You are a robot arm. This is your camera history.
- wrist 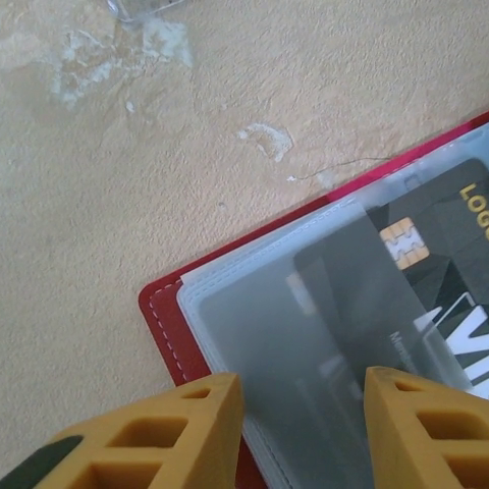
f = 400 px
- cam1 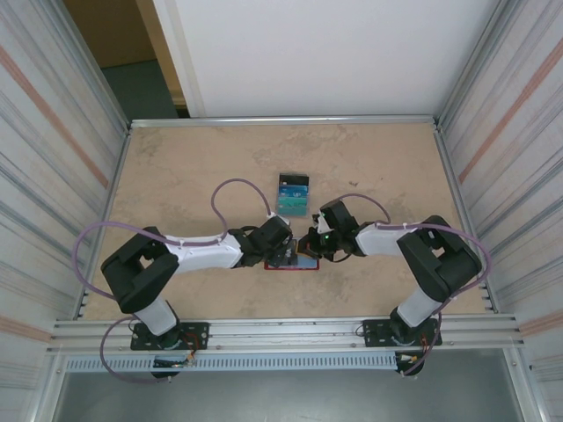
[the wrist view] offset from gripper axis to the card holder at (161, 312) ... 37 mm to the left, then 9 mm up.
